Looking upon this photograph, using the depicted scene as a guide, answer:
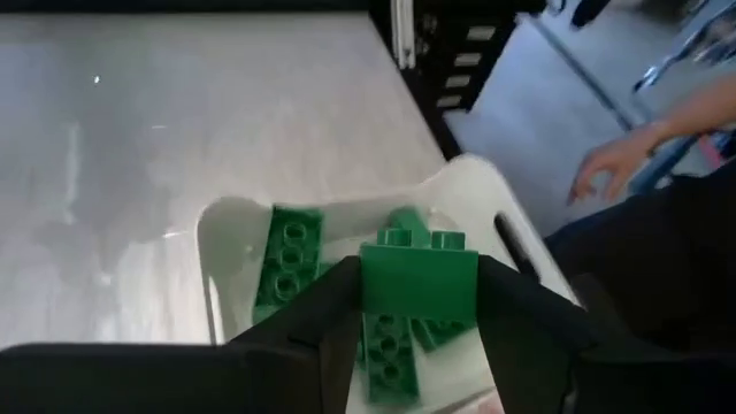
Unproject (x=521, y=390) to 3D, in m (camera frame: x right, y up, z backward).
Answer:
(0.032, -0.038, -0.078)

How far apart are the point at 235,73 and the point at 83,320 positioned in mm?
277

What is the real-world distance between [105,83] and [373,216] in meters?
0.302

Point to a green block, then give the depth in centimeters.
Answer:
[420, 274], 9.8 centimeters

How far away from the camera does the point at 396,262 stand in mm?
99

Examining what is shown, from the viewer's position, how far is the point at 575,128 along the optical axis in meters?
1.831

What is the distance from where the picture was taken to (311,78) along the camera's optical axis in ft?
1.383

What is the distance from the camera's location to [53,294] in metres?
0.249

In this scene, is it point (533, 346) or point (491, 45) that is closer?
point (533, 346)

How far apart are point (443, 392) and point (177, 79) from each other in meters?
0.382

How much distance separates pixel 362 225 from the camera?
0.289 meters

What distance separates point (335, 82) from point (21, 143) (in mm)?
292

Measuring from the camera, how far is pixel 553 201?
1.502m

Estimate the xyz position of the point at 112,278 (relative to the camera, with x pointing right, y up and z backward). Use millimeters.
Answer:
(-185, -49, -263)

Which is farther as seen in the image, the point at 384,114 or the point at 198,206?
the point at 384,114

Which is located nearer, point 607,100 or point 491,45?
point 491,45

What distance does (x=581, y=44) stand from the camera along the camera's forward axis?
235.3 centimetres

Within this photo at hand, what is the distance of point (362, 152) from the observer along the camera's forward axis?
14.73 inches
